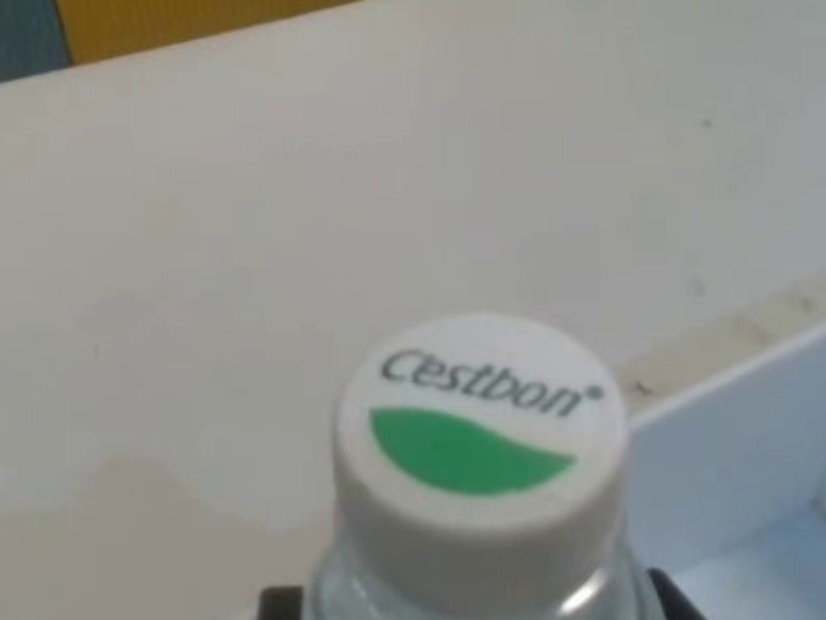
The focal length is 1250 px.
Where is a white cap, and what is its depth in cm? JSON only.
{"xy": [475, 456], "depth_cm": 13.9}
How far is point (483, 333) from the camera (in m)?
0.151
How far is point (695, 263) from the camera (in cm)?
40.4
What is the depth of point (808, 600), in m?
0.321
